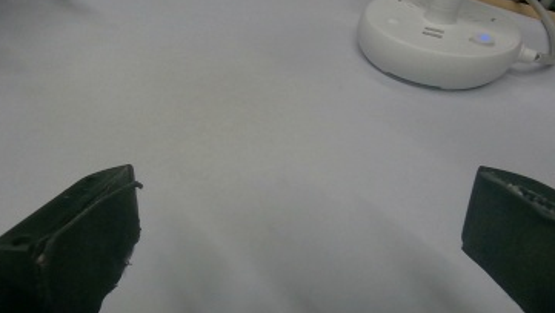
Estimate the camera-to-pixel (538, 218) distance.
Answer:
7.0 centimetres
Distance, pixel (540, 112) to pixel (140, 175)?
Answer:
26.3 centimetres
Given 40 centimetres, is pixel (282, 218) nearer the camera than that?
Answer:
yes
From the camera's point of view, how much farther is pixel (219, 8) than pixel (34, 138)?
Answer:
13.9 centimetres
